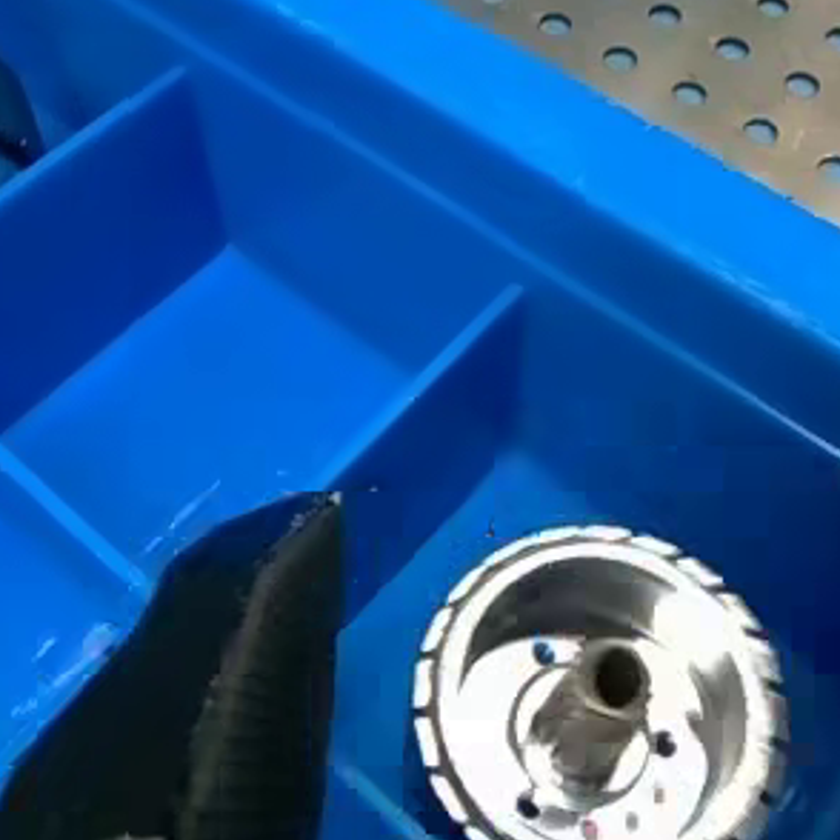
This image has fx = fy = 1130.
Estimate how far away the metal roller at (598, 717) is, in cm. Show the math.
True size: about 3.8 cm
Opposite edges: (415, 717), (787, 717)
Apparent size = 787 - 415 = 372 px
Depth = focal length * true size / apparent size = 1130 * 3.8 / 372 = 11.5 cm
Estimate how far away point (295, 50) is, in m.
0.132
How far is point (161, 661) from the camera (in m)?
0.074
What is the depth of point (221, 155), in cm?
15.9
